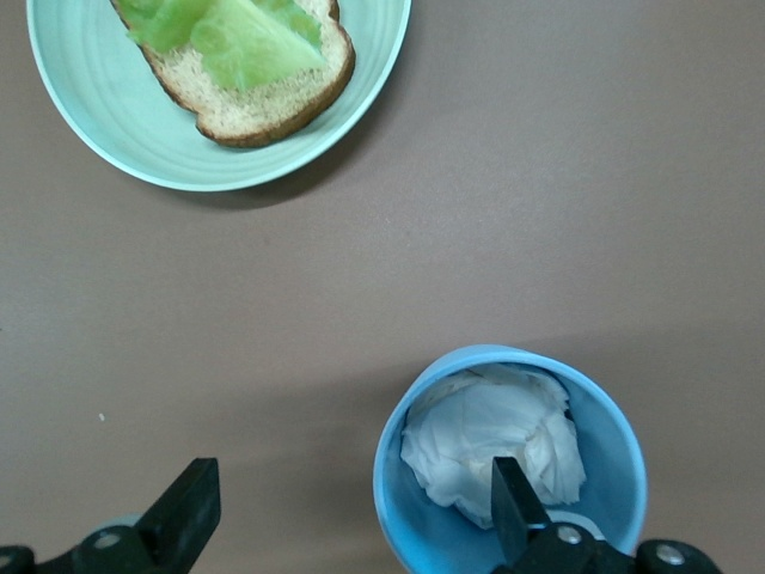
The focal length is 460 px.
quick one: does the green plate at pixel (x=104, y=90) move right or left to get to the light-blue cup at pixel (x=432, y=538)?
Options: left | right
right
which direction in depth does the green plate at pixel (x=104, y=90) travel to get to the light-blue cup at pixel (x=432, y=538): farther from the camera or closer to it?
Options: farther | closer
closer
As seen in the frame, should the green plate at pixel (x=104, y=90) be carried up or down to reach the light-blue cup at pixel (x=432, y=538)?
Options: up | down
down
